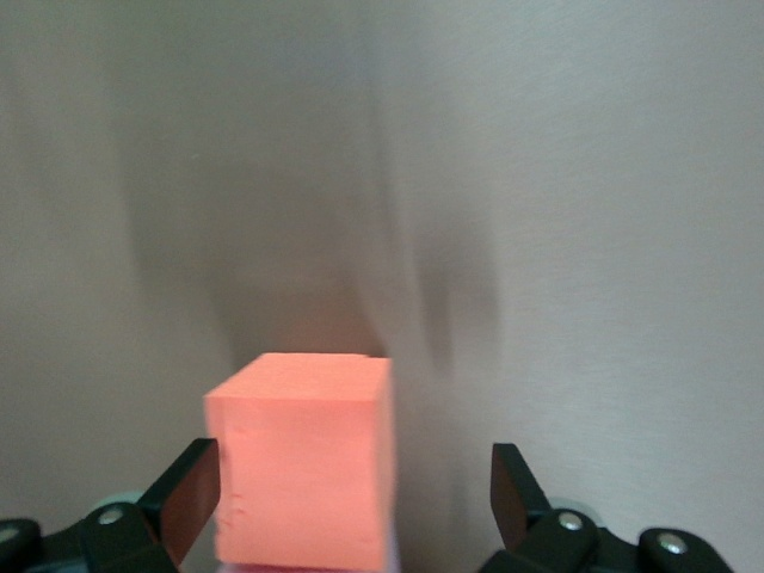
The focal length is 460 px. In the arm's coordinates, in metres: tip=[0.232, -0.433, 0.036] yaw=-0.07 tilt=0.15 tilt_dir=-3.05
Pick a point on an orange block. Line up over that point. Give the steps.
Orange block: at (301, 423)
Spot straight below the gripper: (356, 466)
Error right in the image ≈ -0.014 m
Error up in the image ≈ 0.021 m
Image right, in the arm's axes = (cos(yaw), sin(yaw)) = (cos(-0.07), sin(-0.07)) = (0.998, -0.070)
Image up, in the arm's axes = (-sin(yaw), cos(yaw)) = (0.070, 0.998)
Move = error right · image right + error up · image up = -0.014 · (0.998, -0.070) + 0.021 · (0.070, 0.998) = (-0.013, 0.022) m
New position = tip + move = (0.232, -0.433) + (-0.013, 0.022) = (0.219, -0.411) m
Distance to move = √((-0.013)² + 0.022²) = 0.026 m
Lined up to begin with (within 0.02 m)? 0.026 ≥ 0.02, so no
